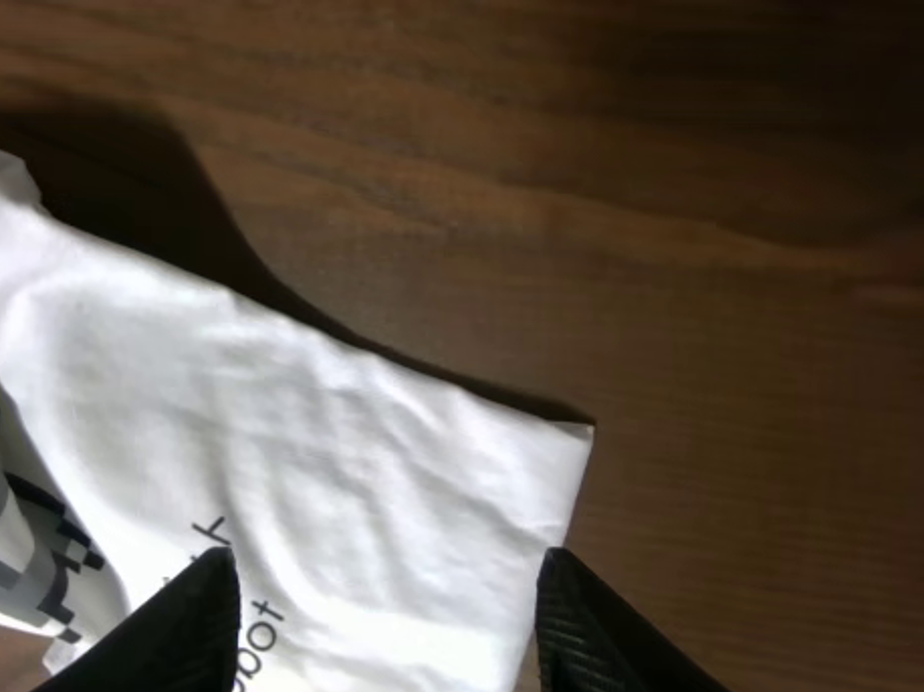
### How far must I push the gripper forward so the fingertips line up with the cloth at 45,420? A rough figure will do.
13 cm forward.

### Would lining up on the cloth at 45,420 mean heading right?
No.

